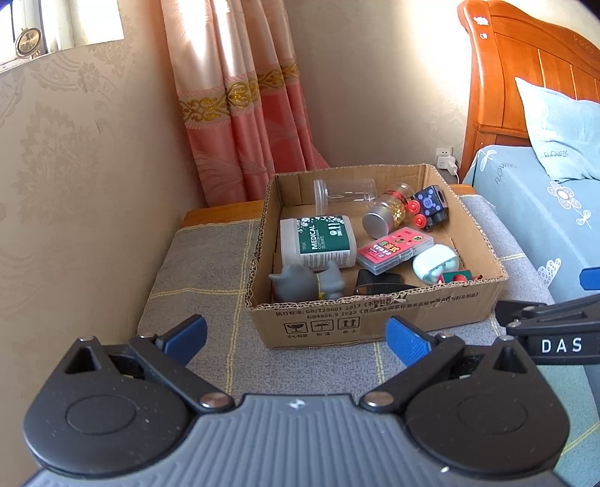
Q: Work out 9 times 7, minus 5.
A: It's 58.
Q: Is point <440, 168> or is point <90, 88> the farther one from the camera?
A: Point <440, 168>.
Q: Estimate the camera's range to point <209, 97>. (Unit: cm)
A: 42.9 centimetres.
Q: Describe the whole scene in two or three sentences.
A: An open cardboard box holding assorted items, including clear containers, a white tub with a green label and a grey figure, sits on a surface covered with a grey cloth. A wooden bed with light blue bedding is on the right, and a pink and red curtain hangs behind the box. Black gripper parts with blue pads are visible in the foreground.
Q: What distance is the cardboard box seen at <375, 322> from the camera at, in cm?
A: 24.6 centimetres.
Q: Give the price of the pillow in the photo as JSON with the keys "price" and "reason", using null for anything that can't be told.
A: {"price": null, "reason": "The price can't be told from the photo."}
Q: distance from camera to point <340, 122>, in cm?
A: 100.8 centimetres.
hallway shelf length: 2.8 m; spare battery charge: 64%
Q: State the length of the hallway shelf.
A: The hallway shelf is 2.8 m long.
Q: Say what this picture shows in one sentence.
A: A gripper faces an open cardboard box of small household items in a bedroom, beside a bed with blue bedding.
